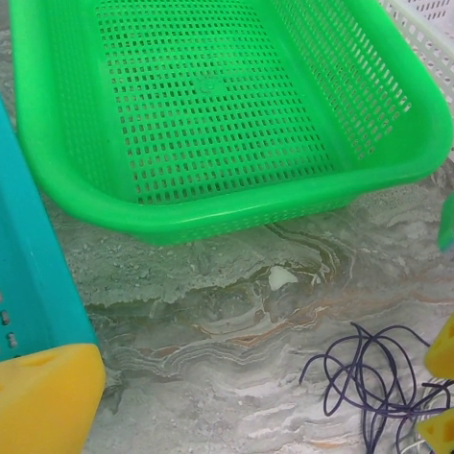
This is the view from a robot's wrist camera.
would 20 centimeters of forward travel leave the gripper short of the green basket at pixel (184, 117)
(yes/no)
Yes.
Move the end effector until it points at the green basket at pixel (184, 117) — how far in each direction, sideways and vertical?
9.1 centimeters left, 1.4 centimeters up.
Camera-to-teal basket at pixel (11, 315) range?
Approximately 22.5 centimeters.
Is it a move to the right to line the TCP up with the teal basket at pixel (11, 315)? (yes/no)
No.
